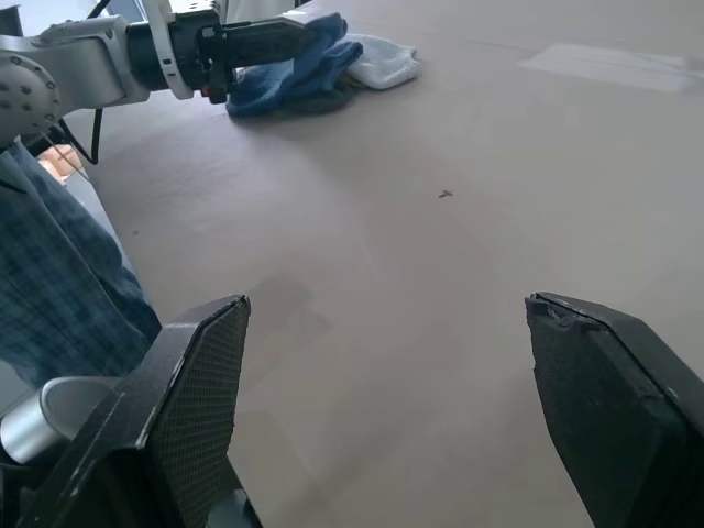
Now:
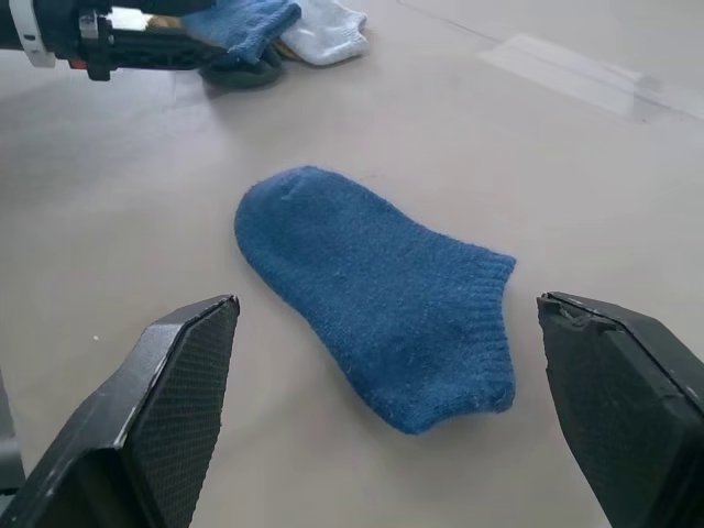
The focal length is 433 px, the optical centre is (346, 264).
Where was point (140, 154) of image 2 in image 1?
[240, 171]
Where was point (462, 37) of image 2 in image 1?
[505, 53]
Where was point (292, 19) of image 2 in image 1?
[356, 55]
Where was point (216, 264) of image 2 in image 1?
[318, 239]
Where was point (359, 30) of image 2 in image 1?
[412, 58]
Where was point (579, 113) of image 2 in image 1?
[622, 95]
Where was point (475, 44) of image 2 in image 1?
[518, 56]
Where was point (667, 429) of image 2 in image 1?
on the gripper
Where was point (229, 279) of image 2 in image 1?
[331, 248]
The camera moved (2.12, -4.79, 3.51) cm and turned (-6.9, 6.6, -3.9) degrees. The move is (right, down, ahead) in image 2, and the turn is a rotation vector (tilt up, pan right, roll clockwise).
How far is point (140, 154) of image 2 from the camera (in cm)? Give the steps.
In image 1: (240, 171)
Lens distortion: small
With the camera's turn undone = (240, 171) rotated by (6.9, -6.6, 3.9) degrees = (189, 101)
Shift in y = 101 - 154 = -53 px
Pixels from centre = 101 - 264 = -163 px
Depth = (focal length × move down - pixels from centre × move ahead) / shift = (433 × (-4.79) - (-163) × 3.51) / (-53) = (-2074.07 - (-572.13)) / (-53) = -1501.94 / (-53) = 28.3 cm
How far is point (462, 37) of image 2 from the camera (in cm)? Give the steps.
In image 1: (505, 53)
Lens distortion: small
With the camera's turn undone = (505, 53) rotated by (6.9, -6.6, 3.9) degrees = (475, 4)
Shift in y = 4 - 37 = -33 px
Pixels from centre = 4 - 264 = -260 px
Depth = (focal length × move down - pixels from centre × move ahead) / shift = (433 × (-4.79) - (-260) × 3.51) / (-33) = (-2074.07 - (-912.6)) / (-33) = -1161.47 / (-33) = 35.2 cm
